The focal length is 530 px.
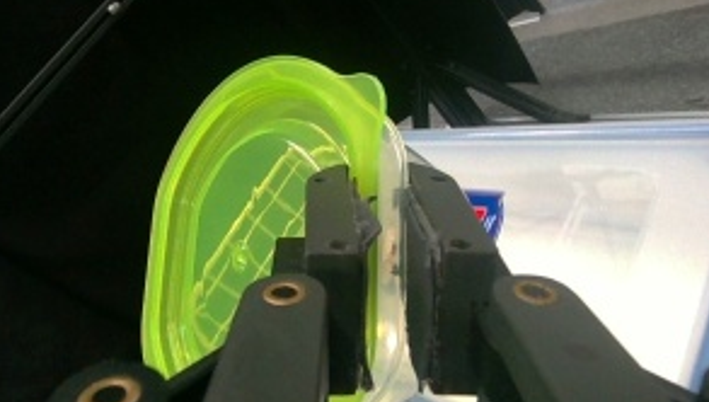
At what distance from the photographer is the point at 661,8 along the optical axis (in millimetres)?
1505

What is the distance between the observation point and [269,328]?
0.07 meters

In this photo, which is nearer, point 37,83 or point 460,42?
point 37,83

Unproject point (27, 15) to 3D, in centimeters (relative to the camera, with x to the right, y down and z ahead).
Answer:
(-64.4, -36.5, 98.9)

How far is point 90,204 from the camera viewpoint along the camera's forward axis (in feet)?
3.70

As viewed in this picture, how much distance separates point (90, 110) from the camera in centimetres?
109.0

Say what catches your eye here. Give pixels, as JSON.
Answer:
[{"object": "clear box", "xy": [630, 240]}]

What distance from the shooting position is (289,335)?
0.06 m

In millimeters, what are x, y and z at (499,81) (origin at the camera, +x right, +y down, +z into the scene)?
(424, -352, 1548)

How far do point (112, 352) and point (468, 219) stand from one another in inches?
51.93

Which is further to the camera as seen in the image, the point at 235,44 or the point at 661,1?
the point at 661,1

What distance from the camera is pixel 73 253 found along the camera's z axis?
43.99 inches

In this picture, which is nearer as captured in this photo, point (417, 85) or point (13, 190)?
point (13, 190)

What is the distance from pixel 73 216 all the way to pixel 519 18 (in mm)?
1547

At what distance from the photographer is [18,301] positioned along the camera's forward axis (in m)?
1.08

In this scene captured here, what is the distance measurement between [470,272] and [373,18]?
151.2 cm

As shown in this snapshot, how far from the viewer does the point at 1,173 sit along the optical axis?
3.285ft

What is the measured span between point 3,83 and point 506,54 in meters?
1.23
